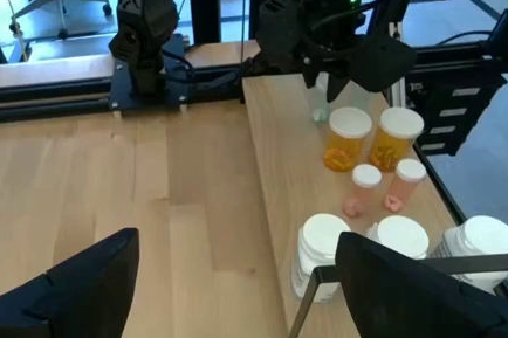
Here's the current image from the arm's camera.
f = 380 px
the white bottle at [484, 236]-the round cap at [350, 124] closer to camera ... The white bottle.
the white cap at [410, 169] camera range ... 37.3 cm.
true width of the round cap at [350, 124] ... 4.5 cm.
